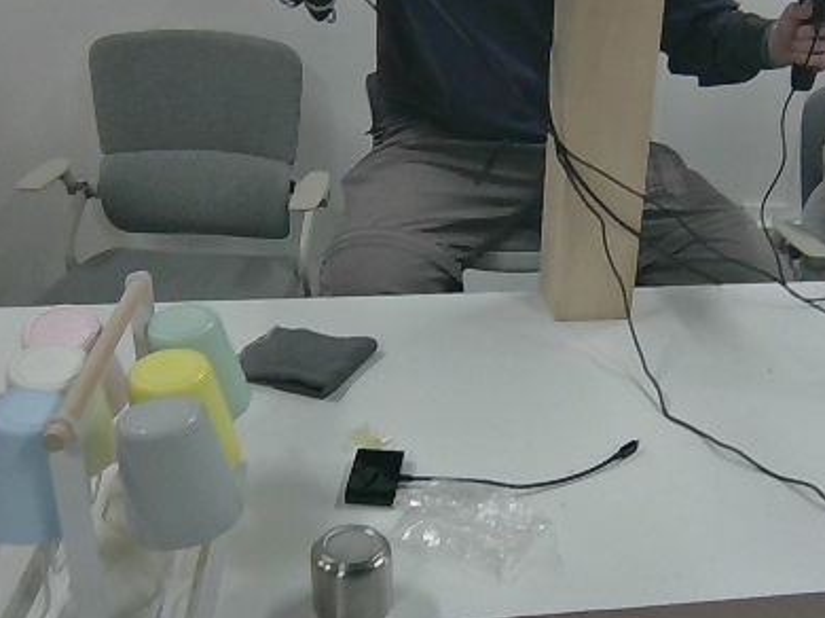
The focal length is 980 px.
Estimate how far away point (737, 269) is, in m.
1.355
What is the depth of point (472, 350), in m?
1.089
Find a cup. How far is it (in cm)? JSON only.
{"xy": [182, 489], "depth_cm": 62.9}
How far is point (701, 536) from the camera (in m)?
0.810
